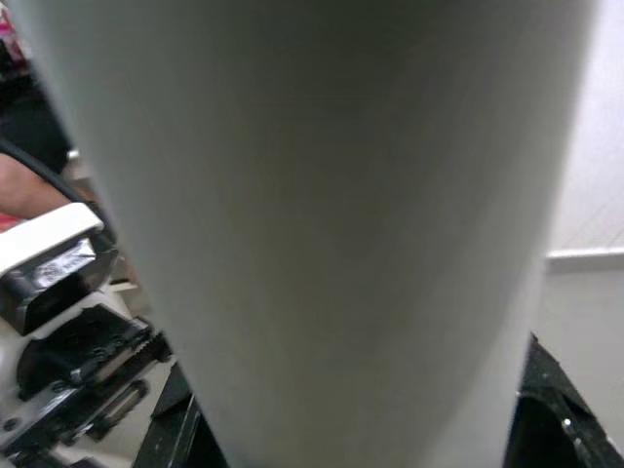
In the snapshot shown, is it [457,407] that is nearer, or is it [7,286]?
[457,407]

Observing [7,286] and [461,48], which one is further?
[7,286]

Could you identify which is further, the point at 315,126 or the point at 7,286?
the point at 7,286

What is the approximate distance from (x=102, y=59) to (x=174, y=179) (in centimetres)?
1.6

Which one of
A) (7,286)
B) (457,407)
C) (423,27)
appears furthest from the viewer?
(7,286)

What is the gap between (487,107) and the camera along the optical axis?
4.2 cm

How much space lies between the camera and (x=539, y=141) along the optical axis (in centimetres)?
4.6

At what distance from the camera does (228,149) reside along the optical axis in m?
0.046

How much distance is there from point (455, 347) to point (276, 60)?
0.143ft

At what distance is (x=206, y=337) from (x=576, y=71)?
6.0 centimetres

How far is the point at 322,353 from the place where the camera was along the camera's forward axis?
55mm

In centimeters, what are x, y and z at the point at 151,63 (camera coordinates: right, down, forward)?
(-1.8, -1.8, 4.4)

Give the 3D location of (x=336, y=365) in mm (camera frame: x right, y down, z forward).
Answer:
(3, 19, 55)

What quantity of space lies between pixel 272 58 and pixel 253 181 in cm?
1.4

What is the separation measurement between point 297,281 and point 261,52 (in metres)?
0.027

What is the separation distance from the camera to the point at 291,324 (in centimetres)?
5.3

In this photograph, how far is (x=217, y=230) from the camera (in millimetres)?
50

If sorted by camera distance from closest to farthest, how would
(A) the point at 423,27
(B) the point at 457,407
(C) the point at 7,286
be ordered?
(A) the point at 423,27
(B) the point at 457,407
(C) the point at 7,286

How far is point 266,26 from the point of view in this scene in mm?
40

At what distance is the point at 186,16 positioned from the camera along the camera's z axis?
0.134 feet

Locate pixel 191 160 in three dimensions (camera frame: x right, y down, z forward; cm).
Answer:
(-1.5, -0.8, 4.7)

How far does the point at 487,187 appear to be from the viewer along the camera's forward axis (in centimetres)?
4.6
